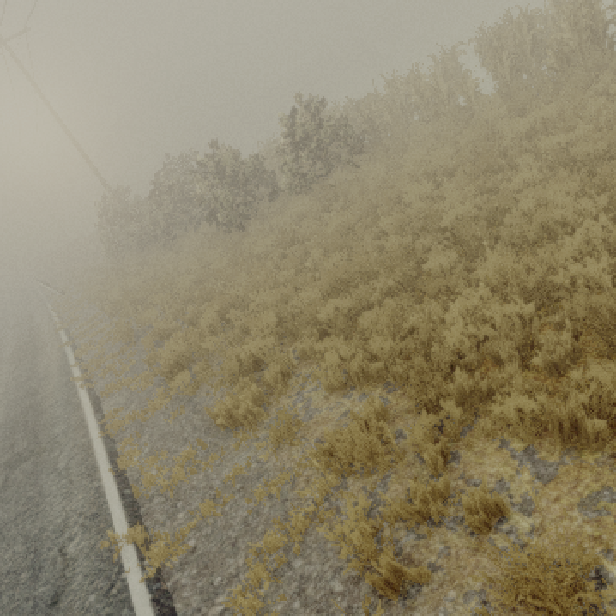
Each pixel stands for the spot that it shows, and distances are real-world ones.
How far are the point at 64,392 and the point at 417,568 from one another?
12424mm

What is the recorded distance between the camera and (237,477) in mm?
6699

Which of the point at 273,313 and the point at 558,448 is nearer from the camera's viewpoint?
the point at 558,448

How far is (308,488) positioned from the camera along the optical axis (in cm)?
577

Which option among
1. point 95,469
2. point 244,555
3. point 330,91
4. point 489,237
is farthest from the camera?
point 330,91

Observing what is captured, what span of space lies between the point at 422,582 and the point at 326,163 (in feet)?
54.1

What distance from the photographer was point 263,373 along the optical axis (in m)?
8.88

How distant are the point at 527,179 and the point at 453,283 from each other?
2.99m

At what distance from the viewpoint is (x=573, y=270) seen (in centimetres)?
578

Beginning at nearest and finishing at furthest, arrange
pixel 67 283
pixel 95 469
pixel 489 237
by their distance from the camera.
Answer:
pixel 489 237 < pixel 95 469 < pixel 67 283

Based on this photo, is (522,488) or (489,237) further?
(489,237)

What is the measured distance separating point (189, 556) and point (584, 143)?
8.12 metres

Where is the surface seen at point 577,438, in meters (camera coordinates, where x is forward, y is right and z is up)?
(4.46, 2.26, -1.10)

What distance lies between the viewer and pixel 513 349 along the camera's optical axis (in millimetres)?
5798

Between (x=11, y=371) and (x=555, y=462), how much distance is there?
21.0 metres

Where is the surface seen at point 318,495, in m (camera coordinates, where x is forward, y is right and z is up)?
(5.58, 0.11, -1.96)

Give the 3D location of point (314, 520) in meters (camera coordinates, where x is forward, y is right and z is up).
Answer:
(5.29, 0.07, -2.11)

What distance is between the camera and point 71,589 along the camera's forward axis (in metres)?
6.28

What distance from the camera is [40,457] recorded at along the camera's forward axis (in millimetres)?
10786

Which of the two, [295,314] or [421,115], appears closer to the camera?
[295,314]

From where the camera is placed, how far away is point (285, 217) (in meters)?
15.9

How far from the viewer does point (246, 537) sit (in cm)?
565
